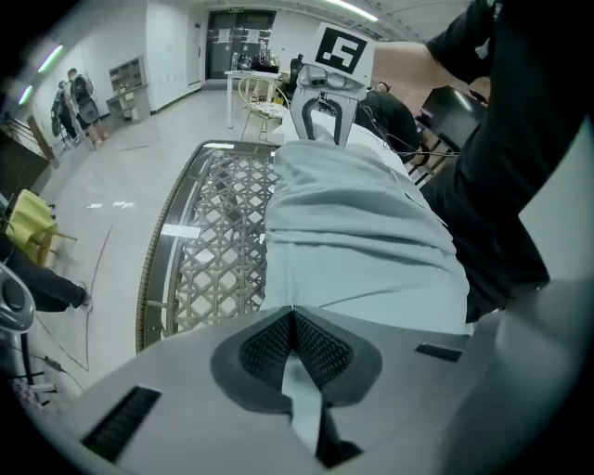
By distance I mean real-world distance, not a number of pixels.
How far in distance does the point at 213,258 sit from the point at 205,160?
28.2 cm

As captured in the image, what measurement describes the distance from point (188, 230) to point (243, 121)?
240.8 cm

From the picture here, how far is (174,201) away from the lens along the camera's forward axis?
0.786 ft

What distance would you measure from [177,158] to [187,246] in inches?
65.08

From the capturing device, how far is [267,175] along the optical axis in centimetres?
34.2

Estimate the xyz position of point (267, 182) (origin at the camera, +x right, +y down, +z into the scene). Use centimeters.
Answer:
(-6.5, -13.9, 33.2)

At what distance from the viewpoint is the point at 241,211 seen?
0.279 m

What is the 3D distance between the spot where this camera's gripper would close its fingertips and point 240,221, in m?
0.214

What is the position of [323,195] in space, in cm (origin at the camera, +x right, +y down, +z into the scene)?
(3.3, -4.8, 15.1)

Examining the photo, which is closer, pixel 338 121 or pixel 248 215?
pixel 338 121

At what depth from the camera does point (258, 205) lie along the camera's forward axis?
0.295 meters

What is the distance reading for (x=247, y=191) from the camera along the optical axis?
304 mm

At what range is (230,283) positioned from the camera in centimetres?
21.6

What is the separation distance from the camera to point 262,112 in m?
0.936

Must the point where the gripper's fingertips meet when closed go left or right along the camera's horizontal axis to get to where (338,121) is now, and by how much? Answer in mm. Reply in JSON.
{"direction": "right", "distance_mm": 64}

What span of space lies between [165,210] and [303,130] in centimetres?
30.3

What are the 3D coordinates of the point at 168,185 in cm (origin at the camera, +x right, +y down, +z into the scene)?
(-113.8, -48.0, 97.1)

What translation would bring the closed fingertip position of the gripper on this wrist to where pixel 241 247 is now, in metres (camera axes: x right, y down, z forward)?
(-0.104, -0.036, 0.138)

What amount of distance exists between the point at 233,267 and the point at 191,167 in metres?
0.288

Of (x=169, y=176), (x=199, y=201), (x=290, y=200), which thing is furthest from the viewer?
(x=169, y=176)

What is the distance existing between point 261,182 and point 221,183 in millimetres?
96

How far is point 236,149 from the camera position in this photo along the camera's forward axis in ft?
1.170

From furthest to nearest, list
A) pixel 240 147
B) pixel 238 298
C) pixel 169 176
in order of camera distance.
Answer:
pixel 169 176 → pixel 240 147 → pixel 238 298

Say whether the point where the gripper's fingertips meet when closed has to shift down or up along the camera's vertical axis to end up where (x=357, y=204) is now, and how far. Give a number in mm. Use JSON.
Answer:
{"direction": "up", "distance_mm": 92}

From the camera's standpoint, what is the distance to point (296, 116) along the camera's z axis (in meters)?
0.182

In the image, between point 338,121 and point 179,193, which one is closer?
point 338,121

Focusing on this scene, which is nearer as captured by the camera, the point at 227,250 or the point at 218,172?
the point at 227,250
